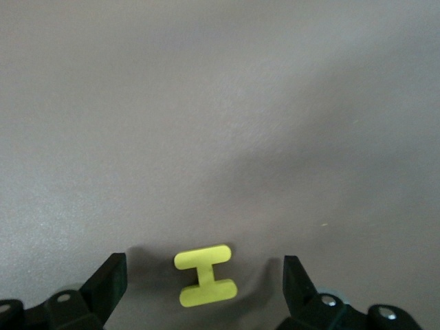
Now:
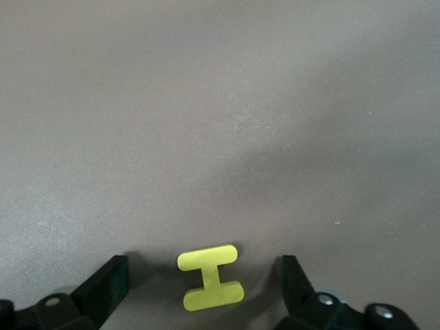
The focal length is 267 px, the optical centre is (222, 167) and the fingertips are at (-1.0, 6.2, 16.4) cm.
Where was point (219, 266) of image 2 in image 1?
[213, 265]
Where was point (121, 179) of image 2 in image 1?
[120, 182]
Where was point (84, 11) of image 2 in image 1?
[85, 20]
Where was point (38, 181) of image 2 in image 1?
[40, 184]
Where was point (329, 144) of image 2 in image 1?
[318, 151]
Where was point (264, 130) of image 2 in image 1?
[257, 137]
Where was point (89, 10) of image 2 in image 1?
[90, 19]
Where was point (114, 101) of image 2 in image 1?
[114, 107]
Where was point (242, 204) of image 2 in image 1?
[235, 207]
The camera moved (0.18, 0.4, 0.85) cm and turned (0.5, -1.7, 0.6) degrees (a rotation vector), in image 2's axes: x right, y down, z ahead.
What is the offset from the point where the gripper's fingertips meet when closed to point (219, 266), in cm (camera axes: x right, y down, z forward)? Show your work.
Match in image 1: (213, 265)
Lens distortion: small
Corrected for the turn = (213, 265) rotated by (-0.5, 1.7, -0.6) degrees = (222, 268)
Parallax in x = 222 - 219 = 3 px, too small to triangulate
Depth by eye ≈ 14.6 cm
Right of the camera = (x - centre x) × depth / focal length = (219 - 222) × 14.6 / 267 = -0.2 cm
Down from the camera = (y - centre y) × depth / focal length = (266 - 167) × 14.6 / 267 = 5.4 cm
Offset = (right, down, depth) - fingertips = (-0.2, 5.4, 14.6) - (-1.0, 6.2, 16.4) = (0.8, -0.8, -1.8) cm
Between the fingers? yes
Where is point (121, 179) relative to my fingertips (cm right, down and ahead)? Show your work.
Match in image 1: (120, 182)
Lens distortion: small
Corrected for the turn = (120, 182) rotated by (-0.5, 1.7, -0.6) degrees = (129, 185)
Parallax in x = 129 - 121 = 8 px, too small to triangulate
Depth by eye ≈ 14.9 cm
Right of the camera = (x - centre x) × depth / focal length = (121 - 222) × 14.9 / 267 = -5.6 cm
Down from the camera = (y - centre y) × depth / focal length = (179 - 167) × 14.9 / 267 = 0.7 cm
Offset = (right, down, depth) - fingertips = (-5.6, 0.7, 14.9) - (-1.0, 6.2, 16.4) = (-4.6, -5.5, -1.5) cm
Between the fingers? no
